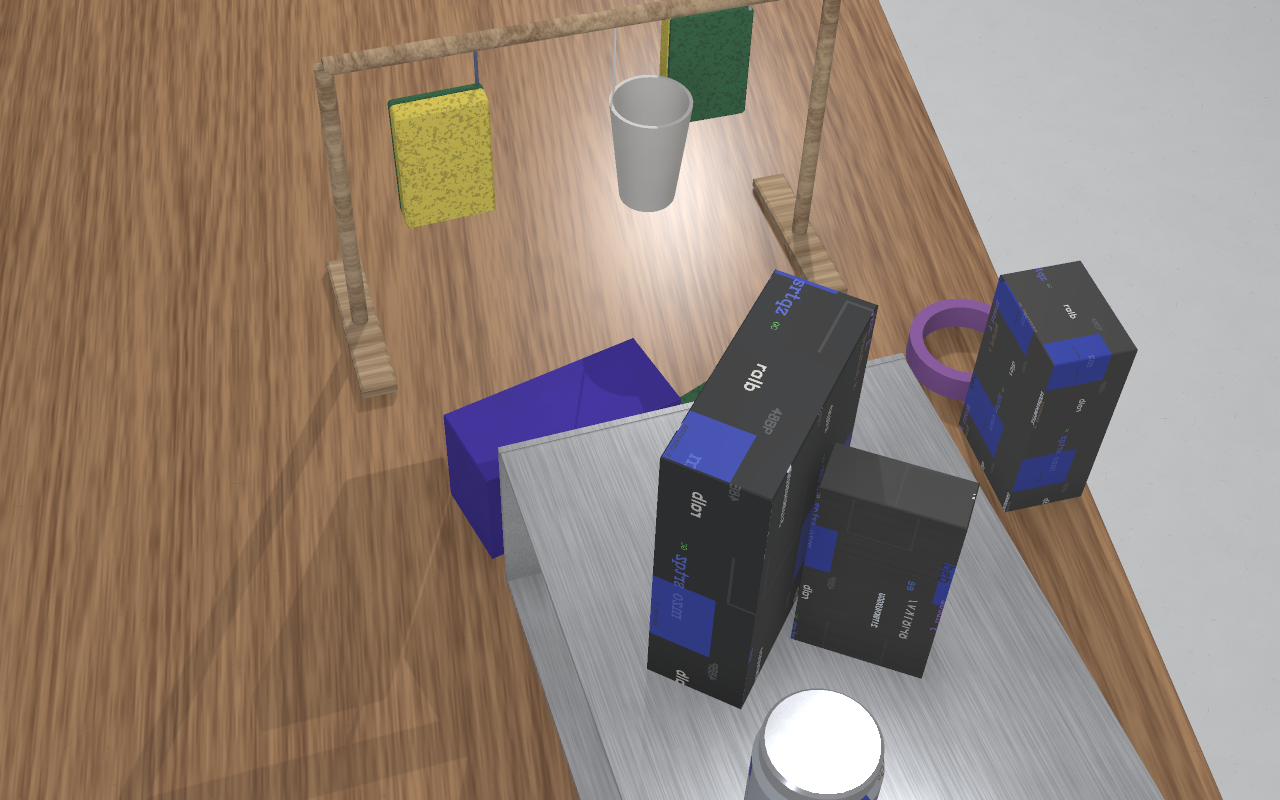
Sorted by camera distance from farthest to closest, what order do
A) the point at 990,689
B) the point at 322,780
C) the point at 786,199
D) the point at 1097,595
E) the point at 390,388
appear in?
the point at 786,199 → the point at 390,388 → the point at 1097,595 → the point at 322,780 → the point at 990,689

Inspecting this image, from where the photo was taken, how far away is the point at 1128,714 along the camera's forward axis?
115.7 cm

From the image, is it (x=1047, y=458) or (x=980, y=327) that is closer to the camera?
(x=1047, y=458)

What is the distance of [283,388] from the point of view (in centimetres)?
133.6

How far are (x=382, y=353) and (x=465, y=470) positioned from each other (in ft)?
0.641

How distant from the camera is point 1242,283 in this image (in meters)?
2.630

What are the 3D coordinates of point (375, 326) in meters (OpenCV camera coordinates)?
(-0.225, -0.063, 1.369)

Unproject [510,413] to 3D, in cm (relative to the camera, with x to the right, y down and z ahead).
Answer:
(-9.6, 1.0, 119.8)

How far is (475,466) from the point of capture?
116.9 cm

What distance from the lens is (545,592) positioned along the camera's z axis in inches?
47.44

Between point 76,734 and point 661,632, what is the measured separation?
17.78 inches

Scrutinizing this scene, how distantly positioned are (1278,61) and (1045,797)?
2.458 meters

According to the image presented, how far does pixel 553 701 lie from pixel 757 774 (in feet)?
1.208

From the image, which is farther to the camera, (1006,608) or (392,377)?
(392,377)

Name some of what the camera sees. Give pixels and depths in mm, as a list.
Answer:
- box (881, 558): 914 mm
- cup (649, 146): 1256 mm

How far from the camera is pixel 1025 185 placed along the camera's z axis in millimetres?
2773

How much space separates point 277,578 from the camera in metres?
1.212

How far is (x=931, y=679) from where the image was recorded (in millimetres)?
988
